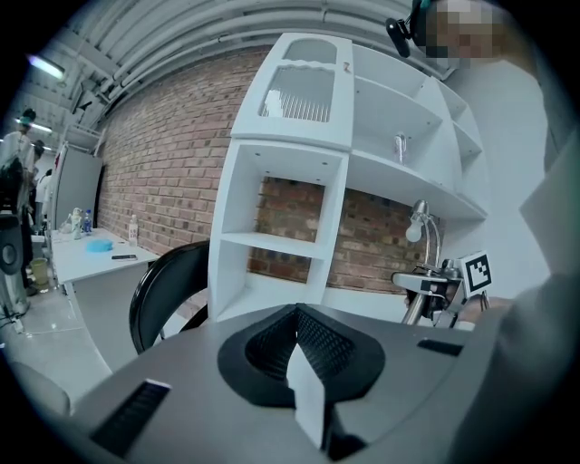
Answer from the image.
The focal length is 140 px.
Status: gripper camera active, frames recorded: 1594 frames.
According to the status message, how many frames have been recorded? The status message reports that 1594 frames have been recorded.
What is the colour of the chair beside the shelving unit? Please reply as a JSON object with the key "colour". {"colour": "black"}
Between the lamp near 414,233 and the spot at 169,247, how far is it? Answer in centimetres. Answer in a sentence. My estimate is 113.0 cm.
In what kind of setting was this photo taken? The photo was taken indoors, in a workspace with a brick wall, an exposed ceiling and white furniture.
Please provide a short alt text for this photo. A wide-angle view from a gripper shows a white shelving unit against a brick wall in an indoor workspace.
